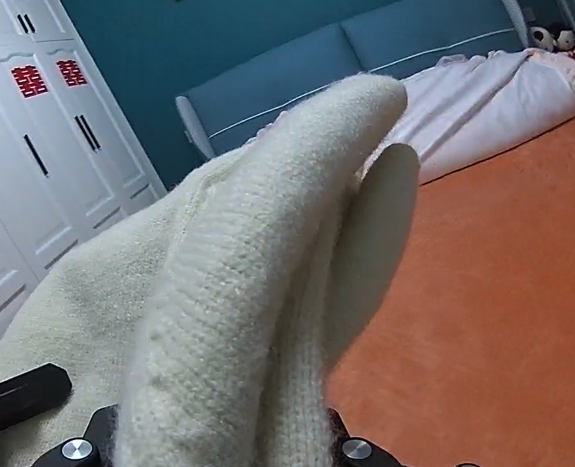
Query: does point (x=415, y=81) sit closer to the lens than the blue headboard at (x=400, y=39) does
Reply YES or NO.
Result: YES.
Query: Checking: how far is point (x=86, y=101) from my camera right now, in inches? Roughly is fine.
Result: Around 76 in.
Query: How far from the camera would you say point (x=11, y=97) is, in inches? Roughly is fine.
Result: Around 55 in.
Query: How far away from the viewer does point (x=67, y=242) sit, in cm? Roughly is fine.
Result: Around 153 cm.
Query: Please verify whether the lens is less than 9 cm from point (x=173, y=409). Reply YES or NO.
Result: YES.
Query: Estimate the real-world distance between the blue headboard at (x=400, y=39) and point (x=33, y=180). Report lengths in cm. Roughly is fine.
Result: Around 188 cm.
